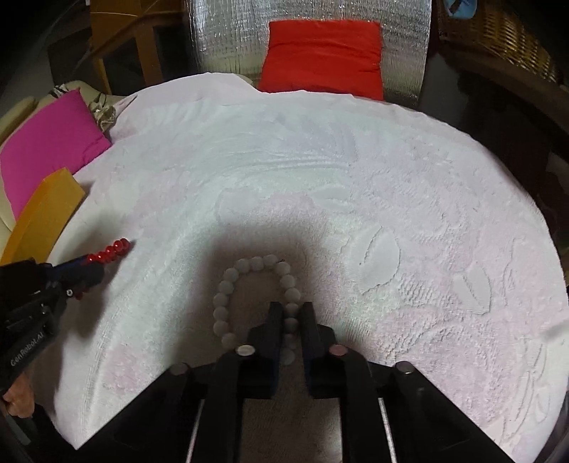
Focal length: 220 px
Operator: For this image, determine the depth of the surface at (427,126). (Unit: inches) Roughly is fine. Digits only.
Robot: 12
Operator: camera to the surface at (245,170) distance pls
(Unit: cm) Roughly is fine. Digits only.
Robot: 21
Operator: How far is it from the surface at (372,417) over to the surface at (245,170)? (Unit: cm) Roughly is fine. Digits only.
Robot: 22
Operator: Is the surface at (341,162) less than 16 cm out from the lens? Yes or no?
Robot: No.
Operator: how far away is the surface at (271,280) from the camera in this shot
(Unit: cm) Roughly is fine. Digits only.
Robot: 14
